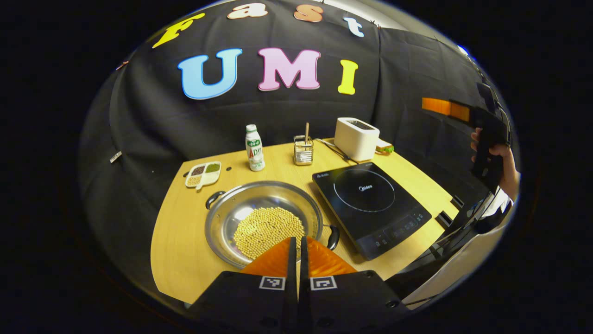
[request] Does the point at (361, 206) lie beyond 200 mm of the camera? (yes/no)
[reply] yes
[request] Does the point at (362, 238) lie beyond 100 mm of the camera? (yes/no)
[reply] yes
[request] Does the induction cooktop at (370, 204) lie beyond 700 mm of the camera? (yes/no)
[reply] no
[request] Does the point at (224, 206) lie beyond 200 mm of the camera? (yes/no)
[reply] yes
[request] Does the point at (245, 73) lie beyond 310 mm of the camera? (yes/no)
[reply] yes
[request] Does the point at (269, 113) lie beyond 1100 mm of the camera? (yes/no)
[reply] no
